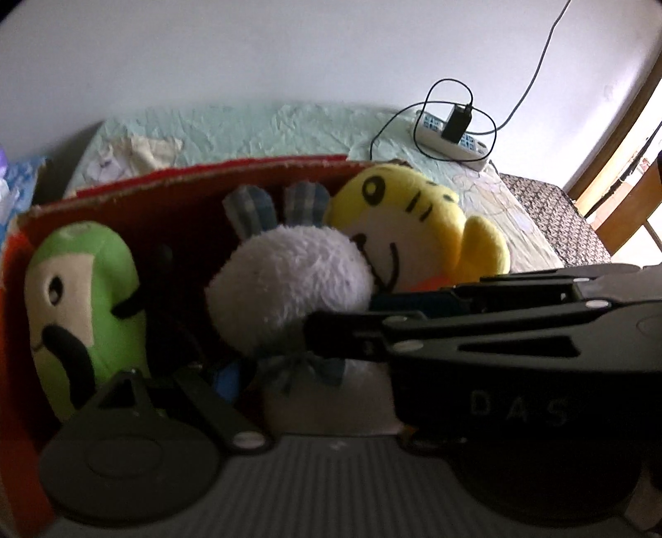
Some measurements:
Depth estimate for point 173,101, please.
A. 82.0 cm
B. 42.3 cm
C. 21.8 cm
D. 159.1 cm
B. 42.3 cm
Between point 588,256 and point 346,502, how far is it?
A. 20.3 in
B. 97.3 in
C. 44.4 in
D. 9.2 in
C. 44.4 in
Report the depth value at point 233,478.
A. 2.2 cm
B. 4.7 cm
B. 4.7 cm
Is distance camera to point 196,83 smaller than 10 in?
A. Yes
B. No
B. No
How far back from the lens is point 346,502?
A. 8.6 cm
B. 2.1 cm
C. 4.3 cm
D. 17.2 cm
C. 4.3 cm
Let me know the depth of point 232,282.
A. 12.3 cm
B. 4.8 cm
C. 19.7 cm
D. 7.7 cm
A. 12.3 cm
